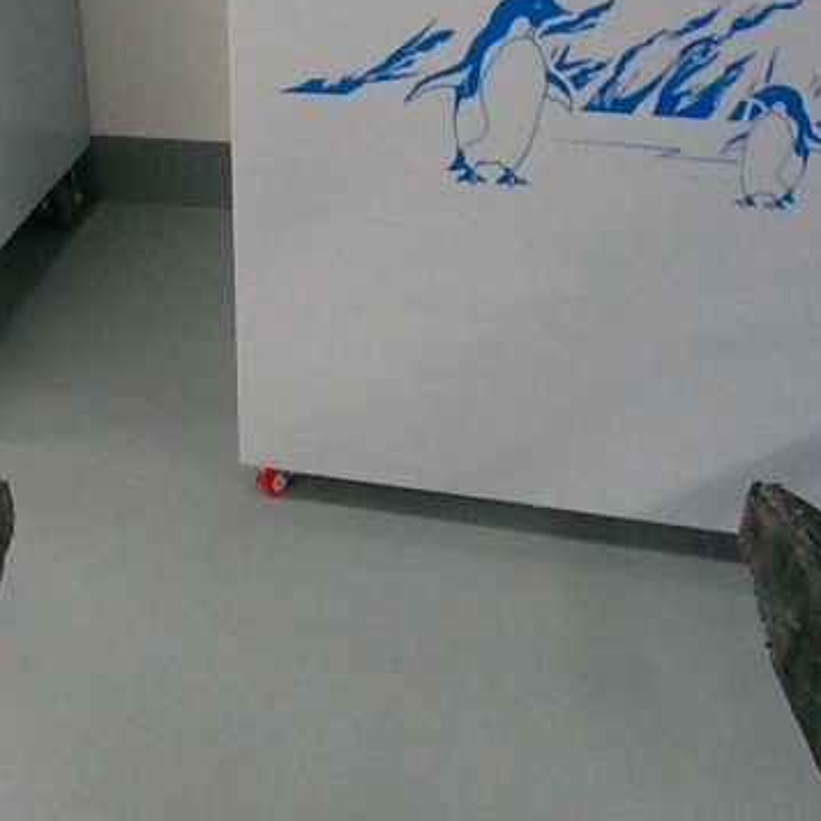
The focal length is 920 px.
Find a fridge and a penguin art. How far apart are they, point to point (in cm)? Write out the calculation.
Fridge: pixel (633, 84), depth ≈ 54.1 cm
Penguin art: pixel (782, 141), depth ≈ 53.1 cm
Gap in the image plane ≈ 9.1 cm
Depth gap = 54.1 - 53.1 = 1.0 cm
Total distance = sqrt(gap in the image plane^2 + depth gap^2) = sqrt(9.1^2 + 1.0^2) = 9.2 cm
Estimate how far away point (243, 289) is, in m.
0.66
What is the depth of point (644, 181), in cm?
55.9
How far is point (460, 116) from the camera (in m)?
0.57
